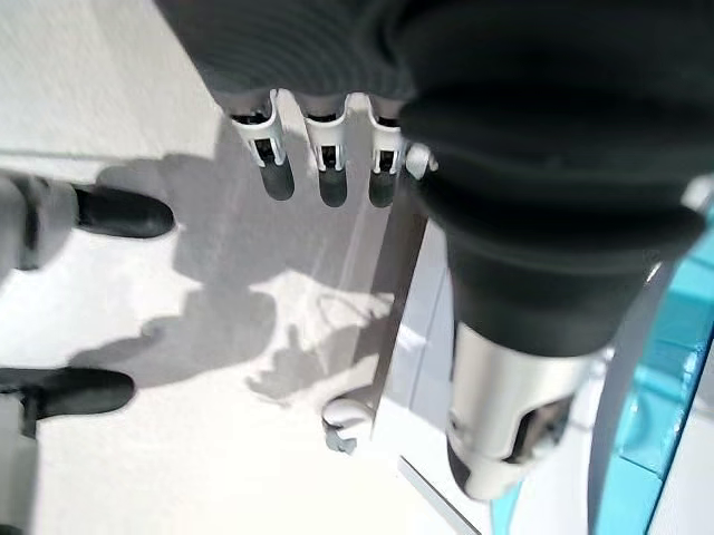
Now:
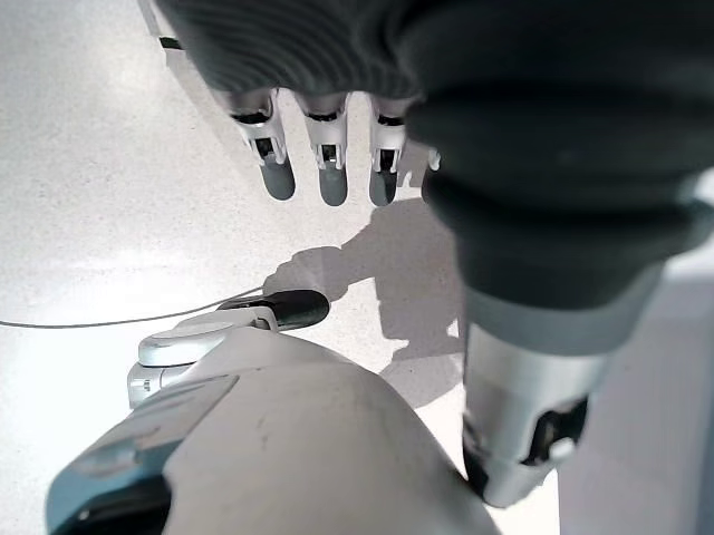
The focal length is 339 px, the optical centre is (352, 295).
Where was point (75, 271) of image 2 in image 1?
out of view
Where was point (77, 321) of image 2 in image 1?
out of view
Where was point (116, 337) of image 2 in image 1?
out of view
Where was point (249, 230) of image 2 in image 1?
[74, 74]
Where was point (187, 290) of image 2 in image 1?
out of view
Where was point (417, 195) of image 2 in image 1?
hidden
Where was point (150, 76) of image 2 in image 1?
out of view
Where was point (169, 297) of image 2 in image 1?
out of view
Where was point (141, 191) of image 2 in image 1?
out of view
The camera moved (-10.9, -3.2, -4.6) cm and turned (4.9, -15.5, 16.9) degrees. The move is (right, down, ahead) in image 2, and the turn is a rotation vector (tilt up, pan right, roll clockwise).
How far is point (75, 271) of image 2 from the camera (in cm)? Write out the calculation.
Same point in image 1: out of view, so can't triangulate
Estimated depth ≈ 54.4 cm
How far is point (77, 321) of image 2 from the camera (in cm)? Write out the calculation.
Same point in image 1: out of view, so can't triangulate
Estimated depth ≈ 54.4 cm
